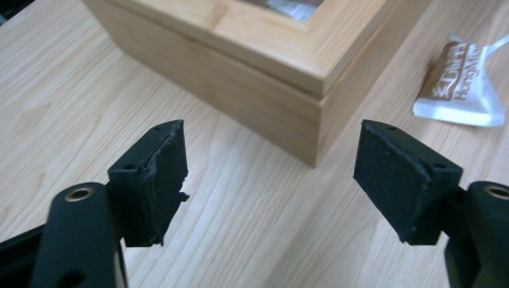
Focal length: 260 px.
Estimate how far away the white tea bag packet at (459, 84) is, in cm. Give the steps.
Physical size ~ 5.4 cm
Opposite edges: (458, 123), (462, 41)
Size in pixels = sqrt((462 - 458)**2 + (123 - 41)**2) = 82 px
Depth = focal length * physical size / size in pixels = 260 * 5.4 / 82 = 17.1 cm
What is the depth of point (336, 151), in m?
0.181
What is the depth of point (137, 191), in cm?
6.9
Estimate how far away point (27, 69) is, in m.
0.281
